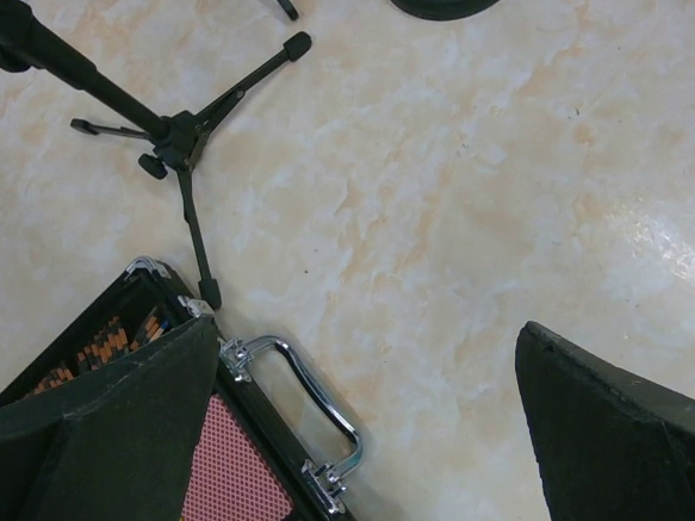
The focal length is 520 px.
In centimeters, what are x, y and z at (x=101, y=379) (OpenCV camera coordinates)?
(-4.7, 2.3, 9.9)

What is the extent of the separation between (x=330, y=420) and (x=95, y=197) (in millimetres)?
270

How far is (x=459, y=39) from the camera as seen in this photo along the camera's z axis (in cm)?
36.1

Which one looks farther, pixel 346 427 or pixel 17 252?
pixel 17 252

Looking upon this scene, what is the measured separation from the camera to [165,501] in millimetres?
113

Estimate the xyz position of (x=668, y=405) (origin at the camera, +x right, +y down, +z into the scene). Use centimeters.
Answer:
(5.4, 2.5, 8.5)

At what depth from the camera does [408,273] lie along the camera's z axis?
1.105ft

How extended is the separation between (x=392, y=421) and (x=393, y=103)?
0.217m

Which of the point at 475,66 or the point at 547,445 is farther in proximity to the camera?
the point at 475,66

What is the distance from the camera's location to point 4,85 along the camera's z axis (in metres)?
0.490

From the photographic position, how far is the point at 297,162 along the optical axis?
1.244 ft

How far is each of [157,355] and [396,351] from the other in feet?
0.757

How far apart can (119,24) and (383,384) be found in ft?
1.282

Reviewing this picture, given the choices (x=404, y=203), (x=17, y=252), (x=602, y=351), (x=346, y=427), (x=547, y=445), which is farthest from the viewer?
(x=17, y=252)

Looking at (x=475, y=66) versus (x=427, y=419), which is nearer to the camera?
(x=427, y=419)

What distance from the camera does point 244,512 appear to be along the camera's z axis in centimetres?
30.9

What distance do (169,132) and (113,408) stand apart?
0.307 metres

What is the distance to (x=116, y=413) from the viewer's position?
91 mm

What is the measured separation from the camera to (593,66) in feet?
1.081

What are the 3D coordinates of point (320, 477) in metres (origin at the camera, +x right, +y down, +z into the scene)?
(-0.015, 0.123, 0.291)

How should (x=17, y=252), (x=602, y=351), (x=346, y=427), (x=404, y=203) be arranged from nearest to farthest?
(x=602, y=351) < (x=346, y=427) < (x=404, y=203) < (x=17, y=252)

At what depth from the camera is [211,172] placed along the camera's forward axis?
399mm

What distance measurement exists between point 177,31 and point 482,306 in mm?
342
